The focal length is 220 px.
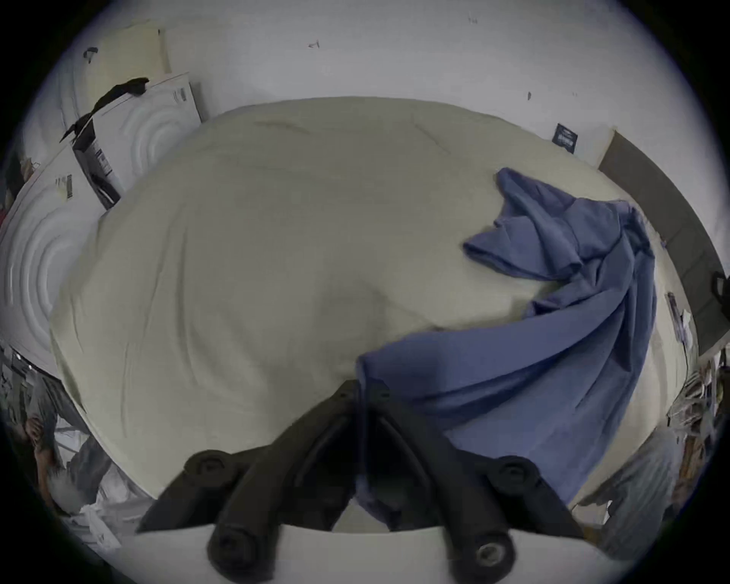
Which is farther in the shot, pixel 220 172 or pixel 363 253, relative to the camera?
pixel 220 172

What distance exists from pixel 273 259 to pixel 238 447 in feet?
0.47

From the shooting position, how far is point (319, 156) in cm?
25.6

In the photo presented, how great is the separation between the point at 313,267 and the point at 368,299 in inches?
1.96

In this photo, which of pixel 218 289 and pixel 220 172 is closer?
pixel 218 289

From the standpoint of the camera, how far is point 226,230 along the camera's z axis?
0.18m

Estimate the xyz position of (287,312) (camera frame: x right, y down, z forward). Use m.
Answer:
(-0.054, 0.013, 0.143)

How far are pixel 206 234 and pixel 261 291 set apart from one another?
0.11m

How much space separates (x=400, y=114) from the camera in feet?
1.36

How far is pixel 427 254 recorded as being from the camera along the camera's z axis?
0.552 feet

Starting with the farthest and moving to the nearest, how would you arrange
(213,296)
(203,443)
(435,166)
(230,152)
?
(230,152)
(435,166)
(213,296)
(203,443)

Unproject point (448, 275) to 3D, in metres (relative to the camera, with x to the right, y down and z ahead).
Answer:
(0.064, -0.013, 0.159)

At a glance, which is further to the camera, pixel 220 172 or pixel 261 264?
pixel 220 172

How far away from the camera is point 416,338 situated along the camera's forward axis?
0.435ft

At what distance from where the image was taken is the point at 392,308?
14.5 centimetres

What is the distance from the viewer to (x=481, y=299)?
0.15 metres

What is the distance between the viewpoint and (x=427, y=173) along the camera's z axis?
0.772 ft

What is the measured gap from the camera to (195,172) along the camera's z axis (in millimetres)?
270

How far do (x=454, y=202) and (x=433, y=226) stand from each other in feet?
0.17

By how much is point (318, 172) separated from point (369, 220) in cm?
10.9

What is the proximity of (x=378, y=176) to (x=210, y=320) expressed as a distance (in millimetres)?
223

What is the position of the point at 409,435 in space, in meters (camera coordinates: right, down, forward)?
(0.015, 0.049, 0.063)

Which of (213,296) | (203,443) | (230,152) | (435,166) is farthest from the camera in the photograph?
(230,152)
